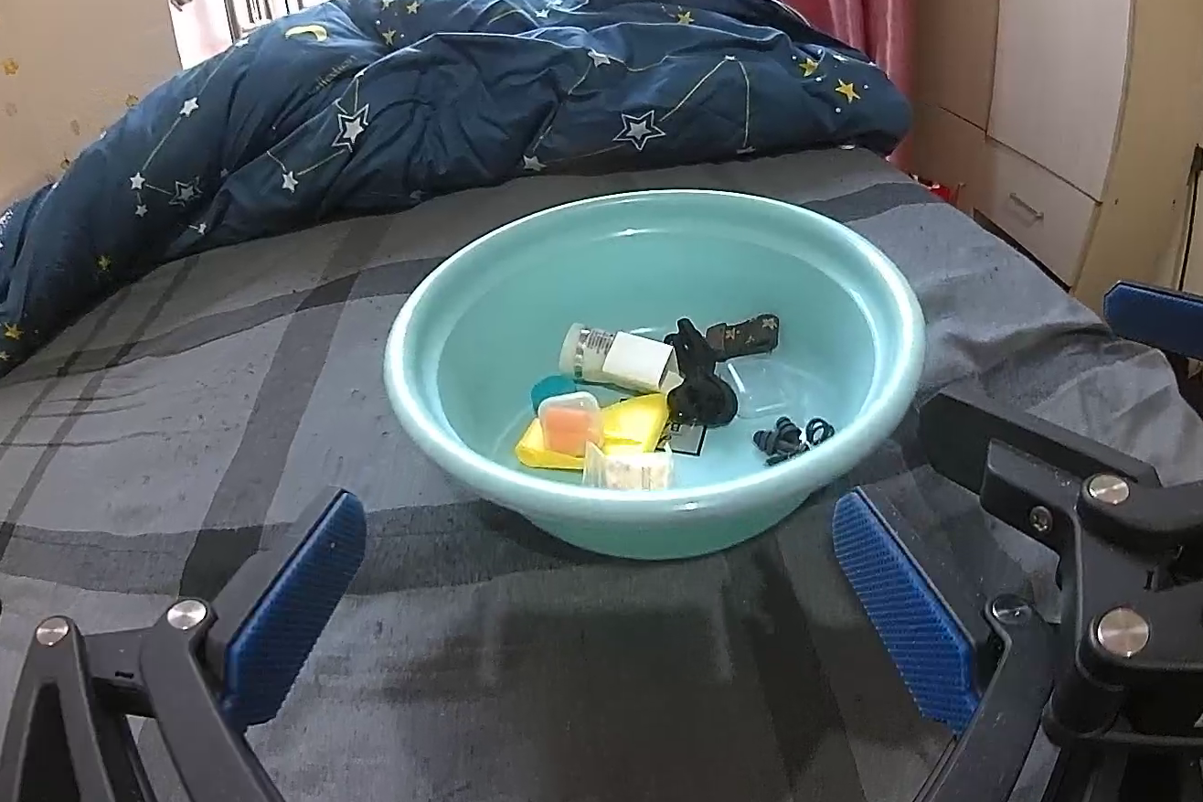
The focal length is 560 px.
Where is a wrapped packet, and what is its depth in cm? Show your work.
Pixel: (633, 474)
Edges: (584, 466), (672, 474)
Size in the image = sqrt((672 - 584)**2 + (474 - 466)**2) = 88 px
Actual size ~ 4.4 cm
Depth = focal length * actual size / size in the image = 560 * 4.4 / 88 = 28.0 cm
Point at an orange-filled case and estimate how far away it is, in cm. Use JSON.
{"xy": [570, 421], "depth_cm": 30.2}
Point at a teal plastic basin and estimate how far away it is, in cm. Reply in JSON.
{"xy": [513, 282], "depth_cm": 36.2}
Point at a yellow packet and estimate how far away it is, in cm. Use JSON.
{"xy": [633, 421], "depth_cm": 32.0}
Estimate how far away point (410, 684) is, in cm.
20.7
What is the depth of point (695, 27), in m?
0.608
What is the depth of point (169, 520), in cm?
28.9
